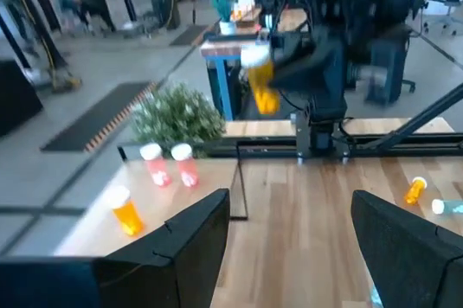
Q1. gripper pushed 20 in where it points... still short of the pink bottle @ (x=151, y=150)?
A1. No

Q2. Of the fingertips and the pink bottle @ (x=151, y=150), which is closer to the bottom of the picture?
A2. The fingertips are nearer the bottom of the picture than the pink bottle @ (x=151, y=150).

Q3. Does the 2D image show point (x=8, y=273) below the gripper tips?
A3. Yes.

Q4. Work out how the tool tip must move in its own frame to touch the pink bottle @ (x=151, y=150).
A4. The fingertips will meet the pink bottle @ (x=151, y=150) after a gripper-frame move of 7.1 in left, 2.9 in down and 10.8 in forward.

